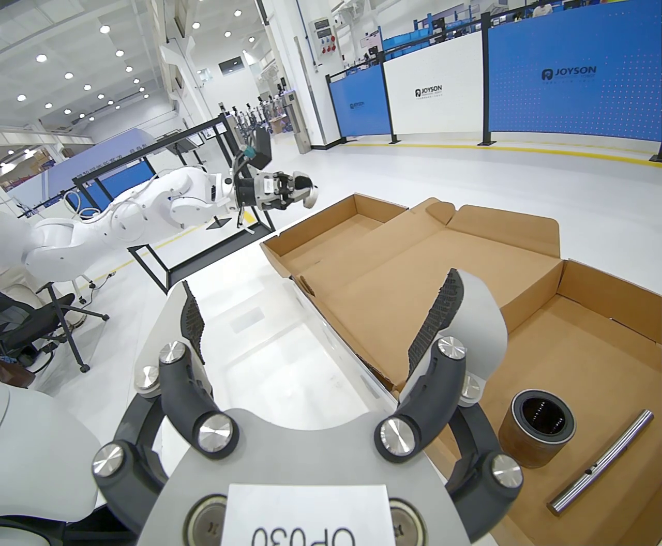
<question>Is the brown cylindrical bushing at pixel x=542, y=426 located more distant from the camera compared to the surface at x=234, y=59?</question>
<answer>Nope.</answer>
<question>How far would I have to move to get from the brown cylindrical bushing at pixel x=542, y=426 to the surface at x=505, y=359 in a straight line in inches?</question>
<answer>4.3 inches.</answer>
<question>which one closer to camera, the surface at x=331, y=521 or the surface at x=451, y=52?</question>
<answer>The surface at x=331, y=521.</answer>
